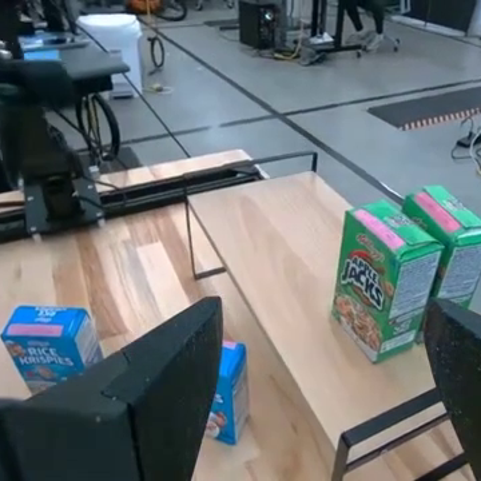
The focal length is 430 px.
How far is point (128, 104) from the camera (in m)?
3.600
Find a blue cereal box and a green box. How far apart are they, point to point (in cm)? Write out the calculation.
Blue cereal box: at (229, 414), depth ≈ 43.0 cm
Green box: at (433, 207), depth ≈ 35.8 cm
Offset across the image ≈ 26.8 cm
Depth offset = 43.0 − 35.8 = 7.2 cm
Straight-line distance = √(offset across the image² + depth offset²) = √(26.8² + 7.2²) = 27.8 cm
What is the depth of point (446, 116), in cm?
354.8
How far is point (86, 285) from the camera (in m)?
0.660
